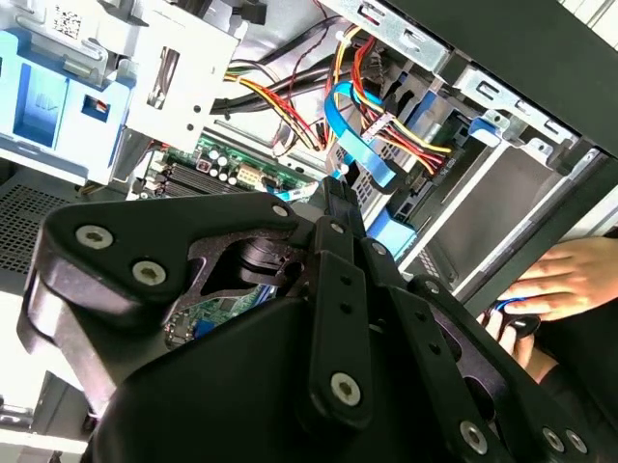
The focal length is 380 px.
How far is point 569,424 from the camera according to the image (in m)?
0.09

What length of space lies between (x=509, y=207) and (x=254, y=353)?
25.7cm

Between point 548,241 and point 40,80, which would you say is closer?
point 40,80

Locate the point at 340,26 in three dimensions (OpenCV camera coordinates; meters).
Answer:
(0.026, -0.159, 0.297)

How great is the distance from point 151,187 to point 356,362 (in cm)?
31.4

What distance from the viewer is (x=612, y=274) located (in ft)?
1.43

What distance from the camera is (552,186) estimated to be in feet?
0.73

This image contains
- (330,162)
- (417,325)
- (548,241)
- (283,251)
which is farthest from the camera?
(330,162)

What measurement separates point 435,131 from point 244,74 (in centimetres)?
18.0

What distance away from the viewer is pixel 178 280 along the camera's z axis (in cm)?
7.2

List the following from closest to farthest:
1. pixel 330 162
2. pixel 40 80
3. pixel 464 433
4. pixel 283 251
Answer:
pixel 464 433
pixel 283 251
pixel 40 80
pixel 330 162

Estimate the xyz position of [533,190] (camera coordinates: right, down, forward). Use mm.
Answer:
(152, -27, 256)

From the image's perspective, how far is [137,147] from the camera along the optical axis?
243 millimetres

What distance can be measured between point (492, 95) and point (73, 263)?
7.58 inches

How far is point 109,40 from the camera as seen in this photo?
0.16m

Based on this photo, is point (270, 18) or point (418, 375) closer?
point (418, 375)

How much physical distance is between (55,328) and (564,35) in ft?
0.71

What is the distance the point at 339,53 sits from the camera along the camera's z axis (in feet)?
0.83

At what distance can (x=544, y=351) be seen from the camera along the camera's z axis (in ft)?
2.31

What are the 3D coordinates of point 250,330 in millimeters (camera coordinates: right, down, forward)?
(-11, 20, 77)

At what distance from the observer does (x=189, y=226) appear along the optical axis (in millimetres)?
88

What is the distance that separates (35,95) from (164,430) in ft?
0.59

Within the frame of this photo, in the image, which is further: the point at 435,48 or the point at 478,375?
the point at 435,48
